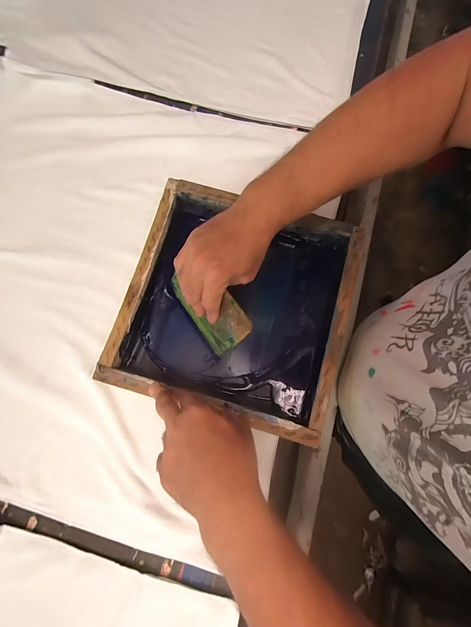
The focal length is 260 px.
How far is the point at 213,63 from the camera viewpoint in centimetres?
56.2

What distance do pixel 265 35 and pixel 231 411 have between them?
29.32 inches

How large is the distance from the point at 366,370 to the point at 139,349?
1.099 ft

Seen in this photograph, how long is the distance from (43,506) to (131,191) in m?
0.518

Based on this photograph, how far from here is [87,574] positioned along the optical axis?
1.168ft

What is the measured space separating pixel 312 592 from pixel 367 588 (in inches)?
58.33

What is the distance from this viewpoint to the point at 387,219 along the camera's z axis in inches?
62.63

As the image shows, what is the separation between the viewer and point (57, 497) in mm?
373

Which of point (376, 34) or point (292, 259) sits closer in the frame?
point (292, 259)

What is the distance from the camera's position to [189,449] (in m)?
0.253

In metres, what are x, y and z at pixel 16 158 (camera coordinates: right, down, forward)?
(-0.417, -0.296, 0.496)

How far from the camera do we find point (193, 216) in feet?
1.523

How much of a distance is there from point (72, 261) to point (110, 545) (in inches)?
17.14

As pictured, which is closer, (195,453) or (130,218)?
(195,453)

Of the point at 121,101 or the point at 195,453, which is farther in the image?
the point at 121,101

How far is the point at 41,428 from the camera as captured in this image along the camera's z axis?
1.275 ft

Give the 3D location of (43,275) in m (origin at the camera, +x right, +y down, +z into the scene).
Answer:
(-0.322, -0.064, 0.438)

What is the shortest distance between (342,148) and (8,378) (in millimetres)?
550

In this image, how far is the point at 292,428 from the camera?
35.5 centimetres

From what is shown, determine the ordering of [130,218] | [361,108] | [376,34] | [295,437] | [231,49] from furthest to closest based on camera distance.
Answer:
[376,34] > [231,49] > [130,218] > [295,437] > [361,108]

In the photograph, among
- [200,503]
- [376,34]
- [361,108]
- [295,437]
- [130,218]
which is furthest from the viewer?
[376,34]

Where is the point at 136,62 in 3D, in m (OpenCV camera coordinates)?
(-0.207, -0.526, 0.545)

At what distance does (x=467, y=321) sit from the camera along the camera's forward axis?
0.794 feet
